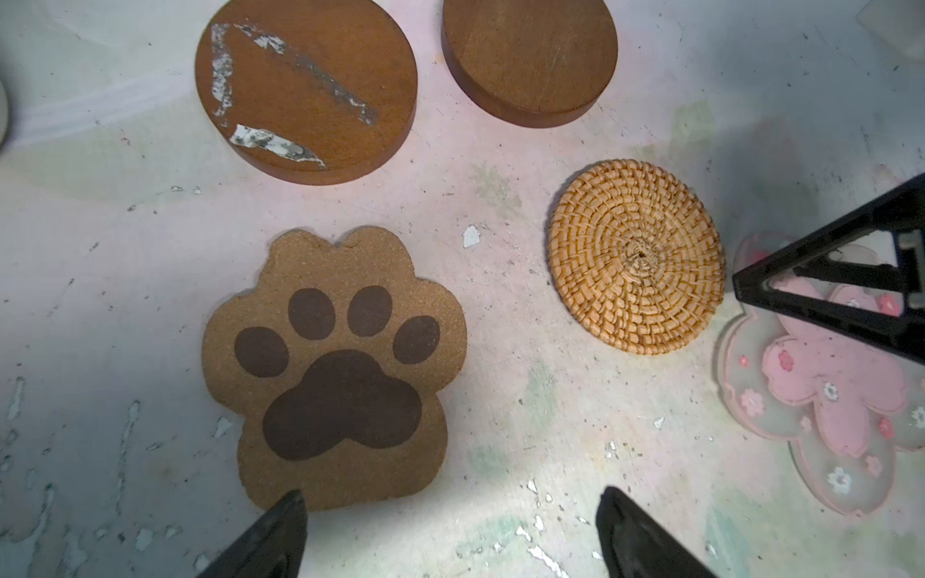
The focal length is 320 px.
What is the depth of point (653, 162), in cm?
20.0
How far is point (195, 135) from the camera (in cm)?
15.9
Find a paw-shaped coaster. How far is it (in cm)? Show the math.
Location: (332, 354)
Opposite edges: (205, 374), (462, 363)
Apparent size = sqrt((462 - 205)^2 + (374 - 363)^2) = 257 px
True size ≈ 11.2 cm
Distance from the camera = focal length * true size / apparent size = 320 * 11.2 / 257 = 13.9 cm
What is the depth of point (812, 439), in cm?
18.4
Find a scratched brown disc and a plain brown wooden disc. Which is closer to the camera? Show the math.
Scratched brown disc: at (306, 71), depth ≈ 16.5 cm
Plain brown wooden disc: at (531, 53), depth ≈ 18.7 cm
Compare the depths: 16.5 < 18.7
Closer to the camera: scratched brown disc
